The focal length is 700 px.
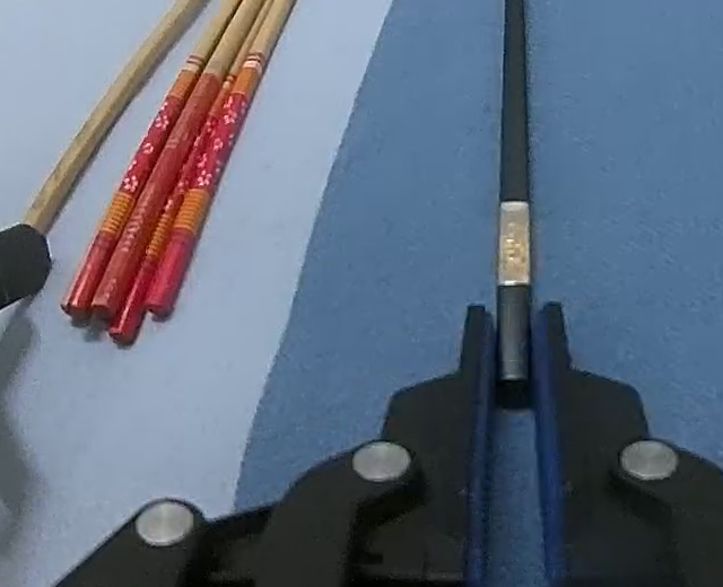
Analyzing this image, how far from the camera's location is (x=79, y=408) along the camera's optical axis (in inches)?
6.09

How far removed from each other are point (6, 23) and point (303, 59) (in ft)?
0.682

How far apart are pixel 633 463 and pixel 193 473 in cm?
9.0

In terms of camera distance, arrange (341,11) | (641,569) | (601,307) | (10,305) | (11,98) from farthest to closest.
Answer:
(11,98), (341,11), (10,305), (601,307), (641,569)

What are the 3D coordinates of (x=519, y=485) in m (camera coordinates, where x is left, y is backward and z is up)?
(-0.025, -0.113, -0.033)

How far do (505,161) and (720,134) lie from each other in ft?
0.163

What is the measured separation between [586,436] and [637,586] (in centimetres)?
2.6

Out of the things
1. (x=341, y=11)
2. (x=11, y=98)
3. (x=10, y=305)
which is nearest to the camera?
(x=10, y=305)

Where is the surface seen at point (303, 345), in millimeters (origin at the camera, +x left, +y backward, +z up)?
(12, -144, -11)

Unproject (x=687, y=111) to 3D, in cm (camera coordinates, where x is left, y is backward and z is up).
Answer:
(-7.5, -14.3, 4.1)

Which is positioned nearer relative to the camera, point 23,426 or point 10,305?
point 23,426

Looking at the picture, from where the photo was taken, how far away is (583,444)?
8.6 centimetres

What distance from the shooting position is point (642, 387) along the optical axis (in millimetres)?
115

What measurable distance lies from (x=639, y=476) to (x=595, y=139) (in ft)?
0.315

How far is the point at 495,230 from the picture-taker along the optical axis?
0.144 meters

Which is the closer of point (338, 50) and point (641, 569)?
point (641, 569)

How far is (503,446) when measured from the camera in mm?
118

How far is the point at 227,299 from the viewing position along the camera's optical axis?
157 millimetres

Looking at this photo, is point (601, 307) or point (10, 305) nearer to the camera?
point (601, 307)

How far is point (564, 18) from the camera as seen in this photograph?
6.87 inches

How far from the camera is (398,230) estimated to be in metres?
0.152

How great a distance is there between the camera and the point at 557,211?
5.56 inches

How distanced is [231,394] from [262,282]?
0.090 ft
